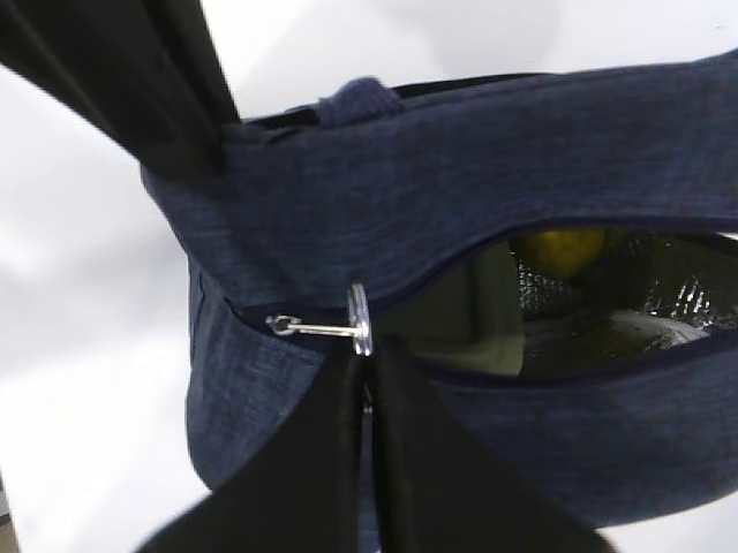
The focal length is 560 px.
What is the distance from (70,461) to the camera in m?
0.342

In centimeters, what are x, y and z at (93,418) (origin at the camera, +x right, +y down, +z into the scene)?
(-16.7, 9.8, 34.3)

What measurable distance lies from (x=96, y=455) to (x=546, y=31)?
1.275 feet

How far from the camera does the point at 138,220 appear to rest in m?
0.348

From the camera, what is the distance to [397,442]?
0.258ft

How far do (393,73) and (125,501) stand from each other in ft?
1.024

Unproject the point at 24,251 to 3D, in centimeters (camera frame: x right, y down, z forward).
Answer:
(-20.8, -0.2, 34.2)

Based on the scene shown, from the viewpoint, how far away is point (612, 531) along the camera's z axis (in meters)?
0.376

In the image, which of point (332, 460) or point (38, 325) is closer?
point (332, 460)

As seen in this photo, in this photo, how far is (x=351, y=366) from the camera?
10.1cm

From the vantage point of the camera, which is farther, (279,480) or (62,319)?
(62,319)

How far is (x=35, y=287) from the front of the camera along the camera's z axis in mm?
342

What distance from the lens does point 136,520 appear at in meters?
0.345

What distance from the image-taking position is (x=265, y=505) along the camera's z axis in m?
0.064

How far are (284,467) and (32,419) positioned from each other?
1.103ft

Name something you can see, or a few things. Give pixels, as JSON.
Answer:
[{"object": "yellow lemon", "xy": [558, 248]}]

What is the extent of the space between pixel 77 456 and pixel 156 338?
0.273 feet
